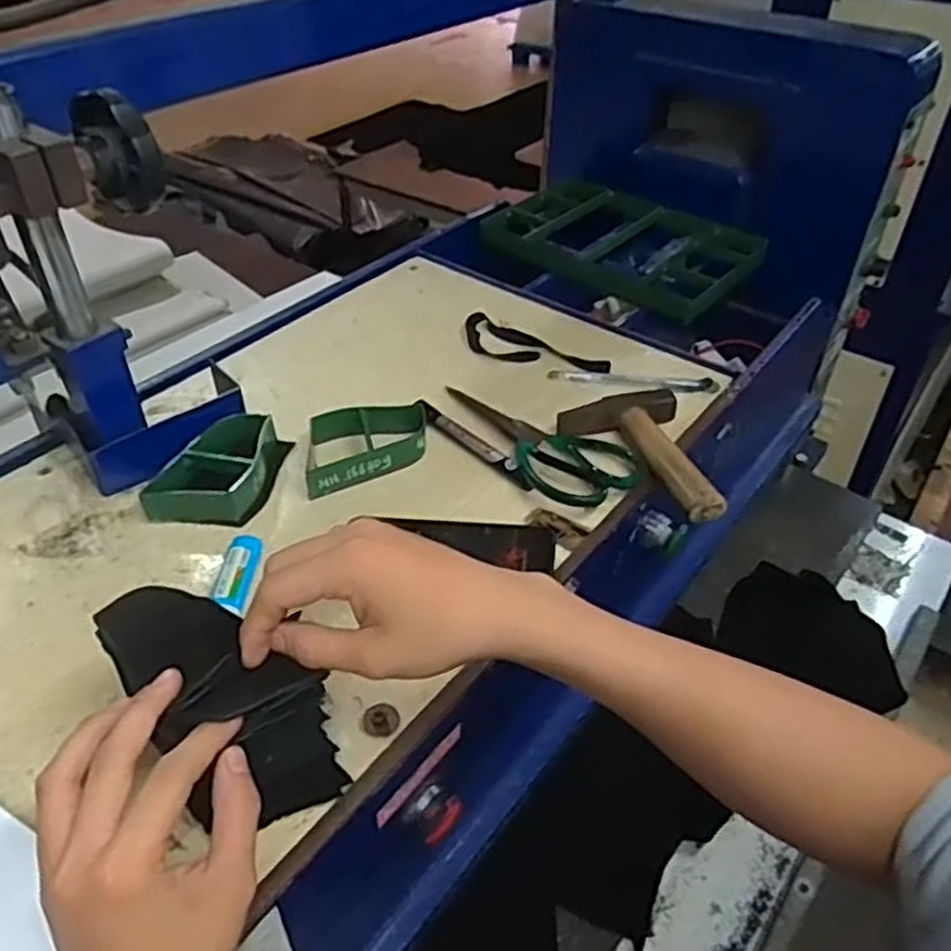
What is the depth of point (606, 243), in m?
0.98
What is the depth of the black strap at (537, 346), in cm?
80.3
